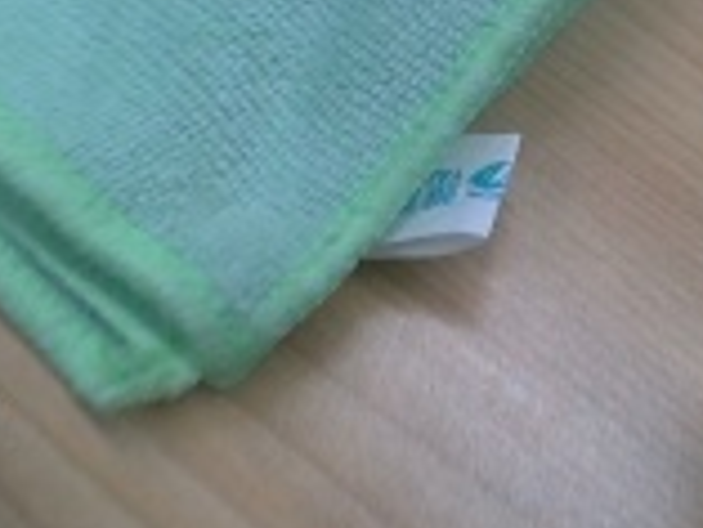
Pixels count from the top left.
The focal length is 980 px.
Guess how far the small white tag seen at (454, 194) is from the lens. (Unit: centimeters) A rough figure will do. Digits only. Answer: 13
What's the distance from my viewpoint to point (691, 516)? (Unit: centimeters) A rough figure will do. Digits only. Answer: 13
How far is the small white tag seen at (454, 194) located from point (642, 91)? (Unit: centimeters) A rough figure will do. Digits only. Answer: 4
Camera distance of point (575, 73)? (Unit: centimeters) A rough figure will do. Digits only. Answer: 15
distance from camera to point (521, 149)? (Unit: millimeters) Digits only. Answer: 148
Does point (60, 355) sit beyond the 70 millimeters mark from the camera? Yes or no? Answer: Yes
